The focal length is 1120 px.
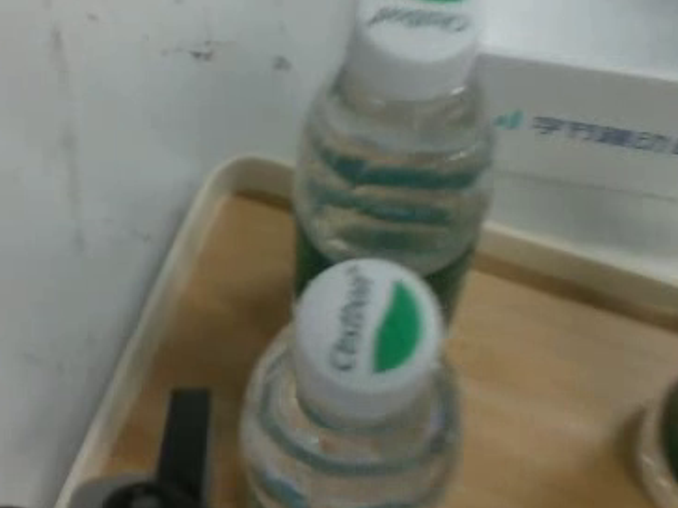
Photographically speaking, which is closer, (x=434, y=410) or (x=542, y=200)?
(x=434, y=410)

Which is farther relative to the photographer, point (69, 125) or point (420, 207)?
point (69, 125)

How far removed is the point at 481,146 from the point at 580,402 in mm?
147

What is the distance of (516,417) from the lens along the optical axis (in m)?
0.420

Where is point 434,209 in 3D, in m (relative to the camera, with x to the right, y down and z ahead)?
(0.027, -0.012, 0.315)

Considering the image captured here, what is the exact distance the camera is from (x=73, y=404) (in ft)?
1.376

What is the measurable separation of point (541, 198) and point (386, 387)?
23.6 cm

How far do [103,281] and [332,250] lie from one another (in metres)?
0.137

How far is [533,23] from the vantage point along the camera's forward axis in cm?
49.5

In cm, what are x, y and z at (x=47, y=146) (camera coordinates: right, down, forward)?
(-12.2, -4.5, 46.3)

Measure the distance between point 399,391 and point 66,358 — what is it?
0.217 meters

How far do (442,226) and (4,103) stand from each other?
23.3cm

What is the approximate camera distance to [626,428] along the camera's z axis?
1.375 feet

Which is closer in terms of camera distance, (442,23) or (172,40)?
(442,23)

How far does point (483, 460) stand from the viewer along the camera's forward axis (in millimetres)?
413

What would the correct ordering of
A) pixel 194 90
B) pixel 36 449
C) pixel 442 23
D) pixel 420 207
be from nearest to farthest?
pixel 442 23
pixel 420 207
pixel 36 449
pixel 194 90

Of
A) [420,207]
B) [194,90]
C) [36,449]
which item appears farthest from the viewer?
[194,90]

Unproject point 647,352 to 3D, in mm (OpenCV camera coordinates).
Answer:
(114, 37, 432)

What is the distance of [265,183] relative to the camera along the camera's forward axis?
0.453m

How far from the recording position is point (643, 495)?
1.341 feet

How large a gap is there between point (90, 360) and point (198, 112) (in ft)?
0.380

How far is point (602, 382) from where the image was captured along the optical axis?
42.6 cm

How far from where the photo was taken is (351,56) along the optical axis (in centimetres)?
28.4
